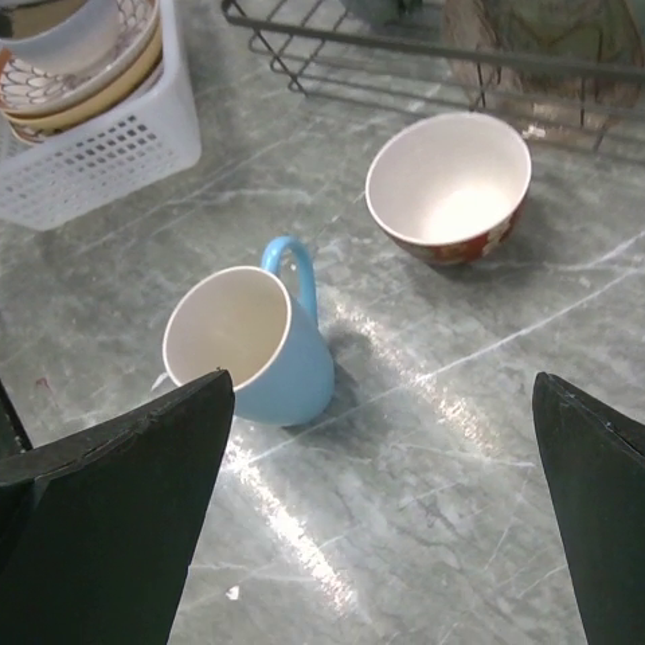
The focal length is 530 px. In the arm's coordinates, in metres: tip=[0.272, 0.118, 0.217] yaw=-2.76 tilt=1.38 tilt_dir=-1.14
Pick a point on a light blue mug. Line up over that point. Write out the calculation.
Light blue mug: pixel (237, 323)
Where the gripper would land: (474, 505)
Gap right in the image: about -0.138 m
Gap up in the image: about 0.106 m
Image right, in the arm's axes = (cos(yaw), sin(yaw)) = (cos(-2.76), sin(-2.76)) = (-0.928, -0.372)
Image up, in the arm's axes = (-sin(yaw), cos(yaw)) = (0.372, -0.928)
Move = gap right * image right + gap up * image up = -0.138 * (-0.928, -0.372) + 0.106 * (0.372, -0.928) = (0.167, -0.047) m
Goal = tip + move = (0.272, 0.118) + (0.167, -0.047) = (0.439, 0.071) m
Distance to move = sqrt(0.167^2 + (-0.047)^2) = 0.173 m
Lined up before the move (within 0.02 m)? 0.173 >= 0.02, so no
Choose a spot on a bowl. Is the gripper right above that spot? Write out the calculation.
Bowl: pixel (446, 187)
Where the gripper would land: (474, 505)
Gap right in the image: about -0.003 m
Gap up in the image: about 0.234 m
Image right, in the arm's axes = (cos(yaw), sin(yaw)) = (cos(-2.76), sin(-2.76)) = (-0.928, -0.372)
Image up, in the arm's axes = (-sin(yaw), cos(yaw)) = (0.372, -0.928)
Move = gap right * image right + gap up * image up = -0.003 * (-0.928, -0.372) + 0.234 * (0.372, -0.928) = (0.090, -0.216) m
Goal = tip + move = (0.272, 0.118) + (0.090, -0.216) = (0.362, -0.098) m
Distance to move = sqrt(0.090^2 + (-0.216)^2) = 0.234 m
Lined up (within 0.02 m)? 0.234 >= 0.02, so no
